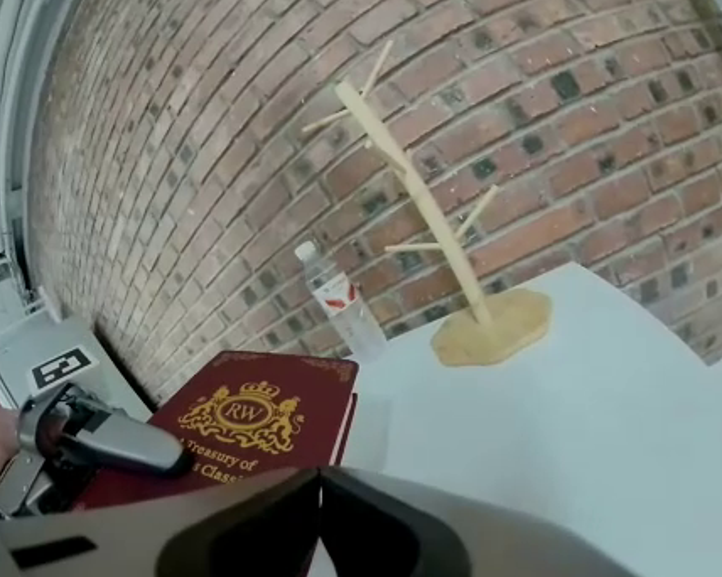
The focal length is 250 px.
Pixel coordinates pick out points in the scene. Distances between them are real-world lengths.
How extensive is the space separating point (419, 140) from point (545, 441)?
407 mm

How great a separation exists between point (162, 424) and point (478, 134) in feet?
1.663

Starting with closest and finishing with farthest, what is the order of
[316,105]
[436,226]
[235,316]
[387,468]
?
[387,468] < [436,226] < [316,105] < [235,316]

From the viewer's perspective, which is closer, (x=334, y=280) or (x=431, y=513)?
(x=431, y=513)

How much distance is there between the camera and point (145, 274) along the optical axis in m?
0.650

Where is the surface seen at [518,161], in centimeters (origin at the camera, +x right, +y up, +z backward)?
(23.4, 19.4, -35.2)

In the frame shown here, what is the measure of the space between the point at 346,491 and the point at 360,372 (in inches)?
13.69

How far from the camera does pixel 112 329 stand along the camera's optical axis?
85.9cm

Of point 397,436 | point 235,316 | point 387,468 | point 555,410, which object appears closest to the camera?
point 555,410

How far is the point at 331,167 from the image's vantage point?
0.429m

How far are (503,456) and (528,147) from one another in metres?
0.404

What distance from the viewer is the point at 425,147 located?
38.3 centimetres

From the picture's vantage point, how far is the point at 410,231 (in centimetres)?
42.9

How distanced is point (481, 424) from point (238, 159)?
57.3 cm

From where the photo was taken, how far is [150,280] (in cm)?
65.4

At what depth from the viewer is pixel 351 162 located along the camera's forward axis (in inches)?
16.45

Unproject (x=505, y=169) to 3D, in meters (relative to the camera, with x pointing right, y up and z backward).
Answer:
(0.215, 0.182, -0.361)

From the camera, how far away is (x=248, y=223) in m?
0.502

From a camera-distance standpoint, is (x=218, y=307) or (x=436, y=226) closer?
(x=436, y=226)

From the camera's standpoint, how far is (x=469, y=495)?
0.133m

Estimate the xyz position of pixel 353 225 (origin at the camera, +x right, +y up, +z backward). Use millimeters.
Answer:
(-12, 111, -451)

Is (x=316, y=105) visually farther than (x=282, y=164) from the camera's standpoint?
No

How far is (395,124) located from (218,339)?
26.08 inches
